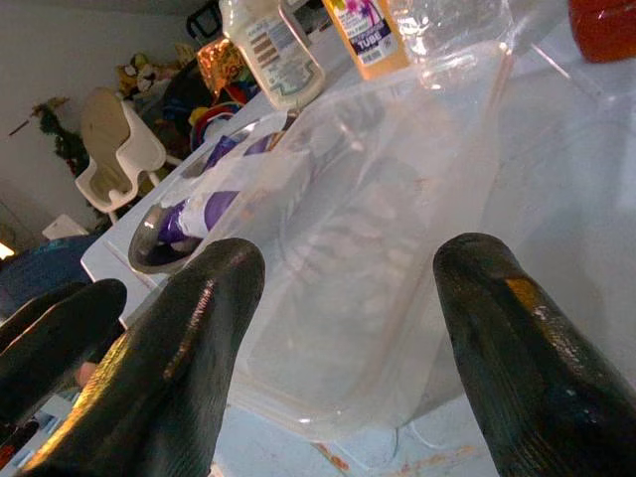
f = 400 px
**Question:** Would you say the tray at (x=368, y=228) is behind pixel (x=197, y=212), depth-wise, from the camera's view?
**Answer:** No.

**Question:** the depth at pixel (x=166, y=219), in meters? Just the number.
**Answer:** 0.298

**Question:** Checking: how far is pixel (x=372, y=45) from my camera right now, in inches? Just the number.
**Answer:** 11.2

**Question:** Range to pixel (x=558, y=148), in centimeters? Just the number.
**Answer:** 16.5

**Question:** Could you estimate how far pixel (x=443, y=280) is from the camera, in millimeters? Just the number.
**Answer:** 93

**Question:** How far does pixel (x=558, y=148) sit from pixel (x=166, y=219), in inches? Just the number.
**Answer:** 9.9

